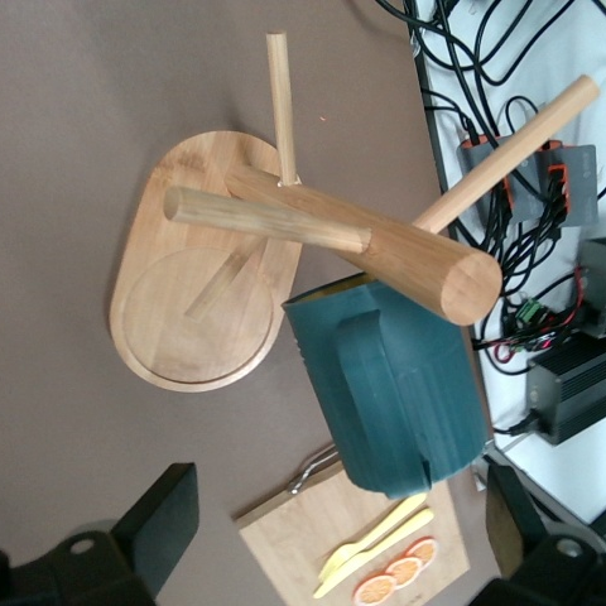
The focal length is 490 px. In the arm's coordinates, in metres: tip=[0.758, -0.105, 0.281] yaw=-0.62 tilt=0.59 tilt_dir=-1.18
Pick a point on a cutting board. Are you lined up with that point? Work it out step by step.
Cutting board: at (201, 293)
Spot straight below the gripper: (186, 275)
Gap right in the image ~ 0.008 m
Gap up in the image ~ -0.014 m
Image right, in the arm's axes = (cos(yaw), sin(yaw)) = (cos(-0.62), sin(-0.62)) = (0.814, -0.581)
Image up, in the arm's axes = (-sin(yaw), cos(yaw)) = (0.581, 0.814)
Move = gap right * image right + gap up * image up = 0.008 * (0.814, -0.581) + (-0.014) * (0.581, 0.814) = (-0.002, -0.016) m
Target = tip + move = (0.758, -0.105) + (-0.002, -0.016) = (0.756, -0.121) m
Length of the move = sqrt((-0.002)**2 + (-0.016)**2) = 0.016 m
Lined up (within 0.02 m)? 0.016 < 0.02, so yes
